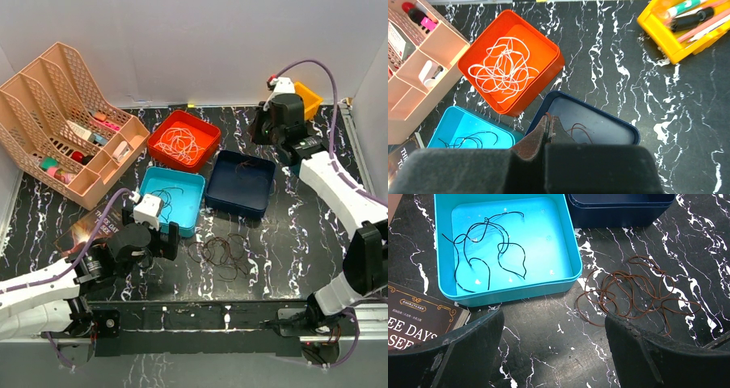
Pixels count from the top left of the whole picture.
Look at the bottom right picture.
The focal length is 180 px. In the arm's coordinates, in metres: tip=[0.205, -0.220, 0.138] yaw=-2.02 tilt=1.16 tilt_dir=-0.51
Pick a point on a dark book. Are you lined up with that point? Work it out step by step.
Dark book: pixel (416, 319)
Going straight down, the gripper lands at: (543, 326)
Error right in the picture ~ -0.175 m
Error up in the picture ~ 0.006 m
Picture right, in the arm's axes = (cos(yaw), sin(yaw)) = (cos(-2.02), sin(-2.02)) = (-0.434, -0.901)
Picture up, in the arm's axes = (-sin(yaw), cos(yaw)) = (0.901, -0.434)
Move = error right * picture right + error up * picture up = -0.175 * (-0.434, -0.901) + 0.006 * (0.901, -0.434) = (0.081, 0.155) m
Goal = tip + move = (0.205, -0.220) + (0.081, 0.155) = (0.286, -0.065) m
Length of the move = sqrt(0.081**2 + 0.155**2) = 0.175 m
Lined up (within 0.02 m)? 0.175 >= 0.02, so no
